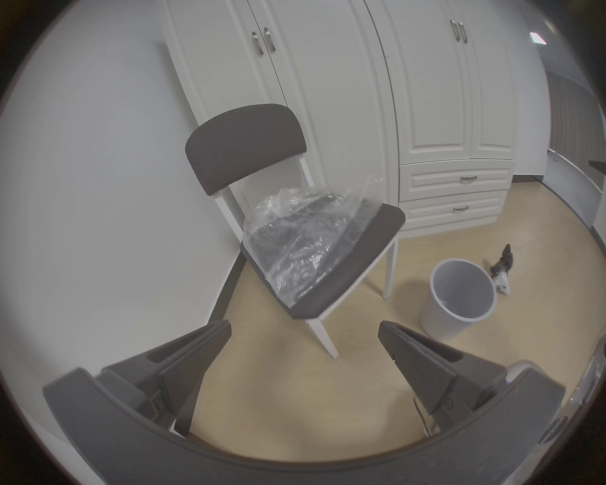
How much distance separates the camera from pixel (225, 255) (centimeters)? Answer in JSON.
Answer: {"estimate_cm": 96.1}
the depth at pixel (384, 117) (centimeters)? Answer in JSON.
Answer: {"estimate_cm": 49.2}
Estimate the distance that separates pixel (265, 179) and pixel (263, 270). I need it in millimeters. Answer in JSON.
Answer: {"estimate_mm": 538}
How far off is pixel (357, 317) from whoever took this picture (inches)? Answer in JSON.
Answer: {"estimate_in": 25.0}
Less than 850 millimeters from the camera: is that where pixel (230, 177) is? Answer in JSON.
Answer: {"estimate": true}
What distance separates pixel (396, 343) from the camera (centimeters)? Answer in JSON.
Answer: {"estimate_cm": 7.0}
